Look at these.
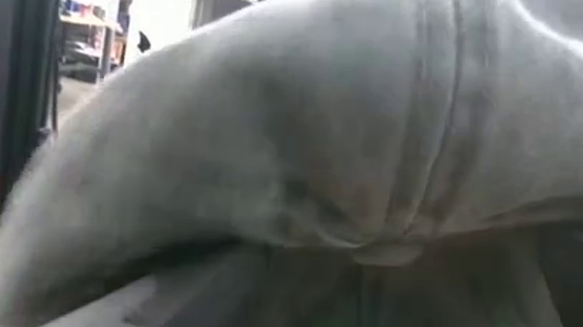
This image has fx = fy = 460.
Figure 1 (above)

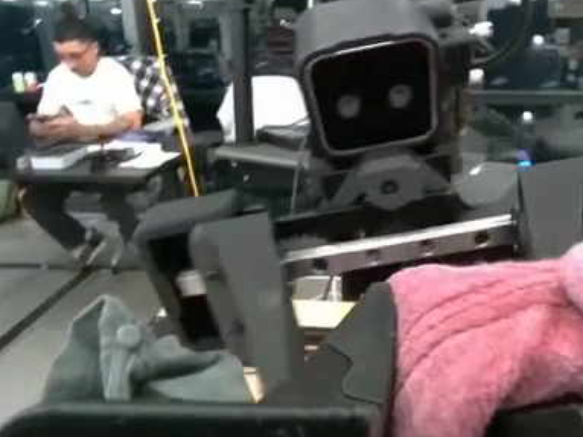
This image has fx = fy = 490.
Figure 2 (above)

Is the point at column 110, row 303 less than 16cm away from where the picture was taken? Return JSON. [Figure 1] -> {"value": true}
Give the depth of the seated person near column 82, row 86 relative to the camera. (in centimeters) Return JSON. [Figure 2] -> {"value_cm": 268.4}
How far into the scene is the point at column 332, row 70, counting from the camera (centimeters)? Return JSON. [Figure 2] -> {"value_cm": 16.8}
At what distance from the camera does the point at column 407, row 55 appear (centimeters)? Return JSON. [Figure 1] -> {"value_cm": 7.0}
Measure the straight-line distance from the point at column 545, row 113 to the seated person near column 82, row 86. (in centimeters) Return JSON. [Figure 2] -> {"value_cm": 291.0}
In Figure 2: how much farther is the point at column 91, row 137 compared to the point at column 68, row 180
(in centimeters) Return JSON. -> {"value_cm": 53.9}
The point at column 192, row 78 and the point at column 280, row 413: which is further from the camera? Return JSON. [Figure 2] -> {"value": "point at column 192, row 78"}
